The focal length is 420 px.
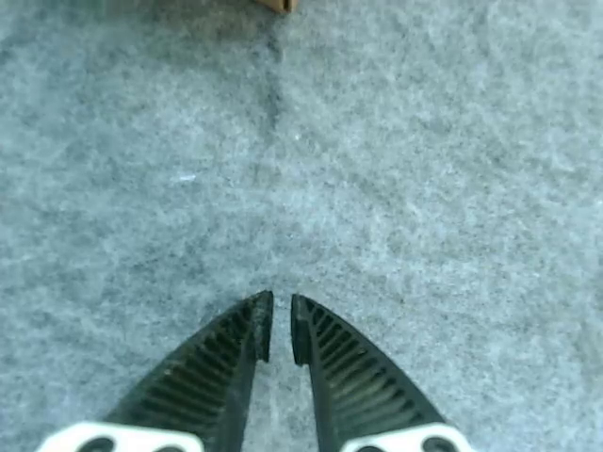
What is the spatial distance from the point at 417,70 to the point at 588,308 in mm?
98

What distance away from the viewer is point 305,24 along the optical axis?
5.69 inches

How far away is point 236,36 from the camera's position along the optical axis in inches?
5.58

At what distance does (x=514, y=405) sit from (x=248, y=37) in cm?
14.8

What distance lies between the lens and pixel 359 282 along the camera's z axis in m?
0.135

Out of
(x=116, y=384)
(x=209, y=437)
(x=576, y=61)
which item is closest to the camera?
(x=209, y=437)

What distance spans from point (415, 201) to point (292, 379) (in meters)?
0.069

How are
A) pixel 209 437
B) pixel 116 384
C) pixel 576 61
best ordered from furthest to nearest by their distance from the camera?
pixel 576 61 > pixel 116 384 > pixel 209 437

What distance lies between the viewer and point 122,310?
12.6cm

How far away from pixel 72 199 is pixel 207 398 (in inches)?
3.17

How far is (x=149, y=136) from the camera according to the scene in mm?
134

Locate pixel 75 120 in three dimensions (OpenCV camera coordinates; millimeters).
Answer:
(-73, -33, 133)

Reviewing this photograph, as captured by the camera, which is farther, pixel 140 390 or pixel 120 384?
pixel 120 384

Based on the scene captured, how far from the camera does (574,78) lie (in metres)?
0.151

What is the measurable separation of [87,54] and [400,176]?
0.108 metres

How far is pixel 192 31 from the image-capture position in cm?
14.1

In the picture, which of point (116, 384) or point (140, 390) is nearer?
point (140, 390)

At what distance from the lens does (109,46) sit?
13.7 centimetres

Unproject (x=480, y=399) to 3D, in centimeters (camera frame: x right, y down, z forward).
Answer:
(5.3, 5.5, 13.5)

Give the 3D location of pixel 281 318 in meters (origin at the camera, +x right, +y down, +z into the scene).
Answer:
(-0.009, 0.028, 0.131)

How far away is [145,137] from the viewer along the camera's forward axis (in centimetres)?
13.4

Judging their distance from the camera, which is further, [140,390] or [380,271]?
[380,271]
